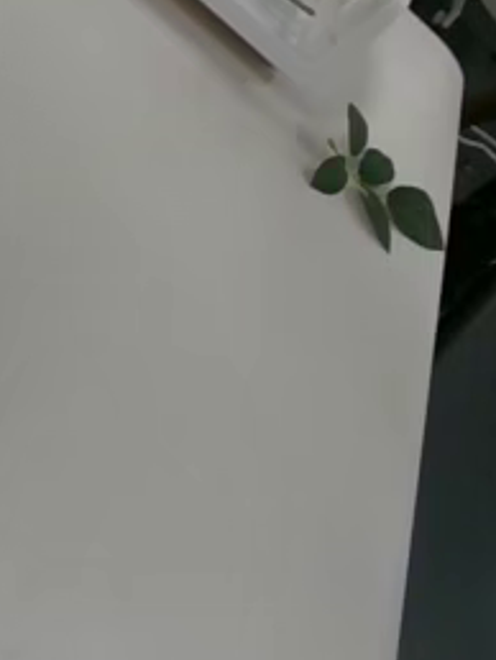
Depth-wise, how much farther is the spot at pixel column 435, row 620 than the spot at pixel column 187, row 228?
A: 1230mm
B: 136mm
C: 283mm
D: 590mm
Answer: A
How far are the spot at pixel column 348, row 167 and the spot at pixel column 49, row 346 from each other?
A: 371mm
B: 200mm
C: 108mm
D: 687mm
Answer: A
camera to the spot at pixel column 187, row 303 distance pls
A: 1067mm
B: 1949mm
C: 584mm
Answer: C
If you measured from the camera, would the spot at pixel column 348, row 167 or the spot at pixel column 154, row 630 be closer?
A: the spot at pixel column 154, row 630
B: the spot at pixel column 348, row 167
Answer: A
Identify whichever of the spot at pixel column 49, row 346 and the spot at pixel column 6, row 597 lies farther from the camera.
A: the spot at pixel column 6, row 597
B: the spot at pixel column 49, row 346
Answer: B
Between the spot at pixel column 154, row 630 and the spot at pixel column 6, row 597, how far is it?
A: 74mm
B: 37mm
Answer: A
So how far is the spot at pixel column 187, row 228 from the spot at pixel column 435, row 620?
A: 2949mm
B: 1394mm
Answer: B
